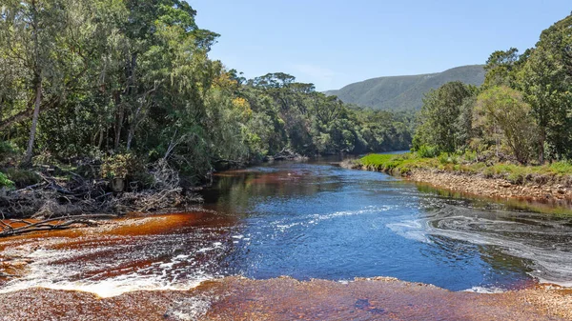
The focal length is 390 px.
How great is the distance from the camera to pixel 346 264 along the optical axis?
15523 mm

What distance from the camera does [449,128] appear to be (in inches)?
2319

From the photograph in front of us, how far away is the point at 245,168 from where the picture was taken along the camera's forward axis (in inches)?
2483

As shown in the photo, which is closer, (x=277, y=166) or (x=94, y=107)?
(x=94, y=107)

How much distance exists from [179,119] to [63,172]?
10.3 m

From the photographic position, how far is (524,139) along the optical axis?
40250 mm

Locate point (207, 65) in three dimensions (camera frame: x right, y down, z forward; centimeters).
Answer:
(-656, -795, 3269)

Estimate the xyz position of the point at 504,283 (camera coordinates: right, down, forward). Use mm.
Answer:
(7479, 4204, 13406)

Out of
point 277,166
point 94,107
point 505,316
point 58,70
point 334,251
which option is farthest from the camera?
point 277,166

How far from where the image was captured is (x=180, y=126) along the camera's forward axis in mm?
32531

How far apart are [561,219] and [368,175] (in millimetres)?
29322

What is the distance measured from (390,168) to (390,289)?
4752cm

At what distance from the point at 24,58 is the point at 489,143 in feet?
178

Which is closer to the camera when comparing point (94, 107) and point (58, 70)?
point (58, 70)

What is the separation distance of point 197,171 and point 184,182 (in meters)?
3.14

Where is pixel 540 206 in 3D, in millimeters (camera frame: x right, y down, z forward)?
(18077, 3256, 27906)

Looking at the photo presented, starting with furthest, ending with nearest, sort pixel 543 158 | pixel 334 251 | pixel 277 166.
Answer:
pixel 277 166, pixel 543 158, pixel 334 251

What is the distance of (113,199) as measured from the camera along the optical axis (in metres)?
23.9

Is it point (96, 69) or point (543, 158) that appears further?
point (543, 158)

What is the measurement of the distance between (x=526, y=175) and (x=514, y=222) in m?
14.8

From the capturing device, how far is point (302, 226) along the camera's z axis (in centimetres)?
2214

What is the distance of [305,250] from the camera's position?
57.1ft

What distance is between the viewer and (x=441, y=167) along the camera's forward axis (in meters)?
47.7
